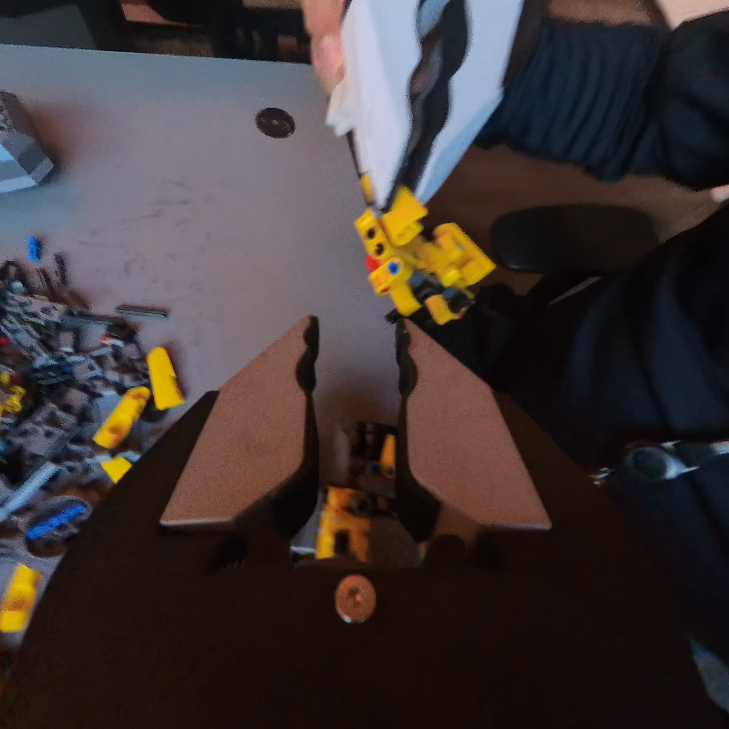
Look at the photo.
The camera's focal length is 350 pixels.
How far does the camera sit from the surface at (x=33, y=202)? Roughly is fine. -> roughly 24 cm
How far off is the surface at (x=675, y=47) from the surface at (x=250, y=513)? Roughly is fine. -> roughly 42 cm
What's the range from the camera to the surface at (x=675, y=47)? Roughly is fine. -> roughly 26 cm
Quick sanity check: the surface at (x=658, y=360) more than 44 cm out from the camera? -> no
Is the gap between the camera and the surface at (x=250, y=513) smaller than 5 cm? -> no
